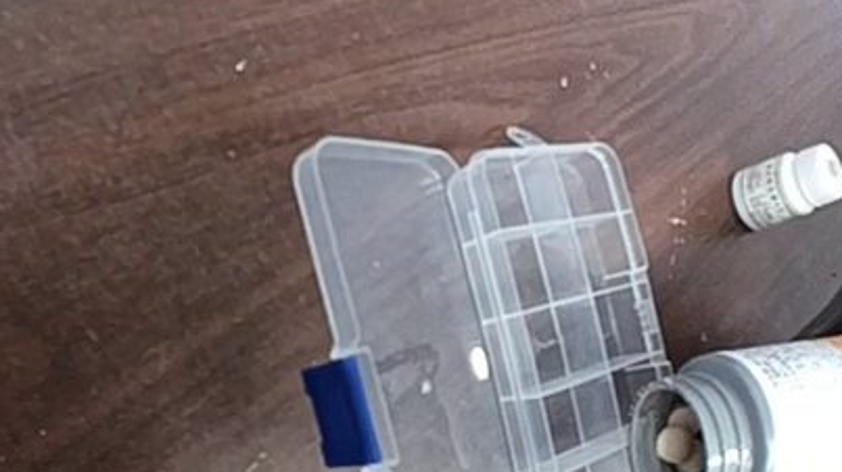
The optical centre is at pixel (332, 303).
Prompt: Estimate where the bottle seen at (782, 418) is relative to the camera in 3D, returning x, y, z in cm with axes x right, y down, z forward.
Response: 12.2, 3.1, 16.3

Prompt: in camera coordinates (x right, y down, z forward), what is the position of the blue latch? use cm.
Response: 0.1, 1.9, 15.7

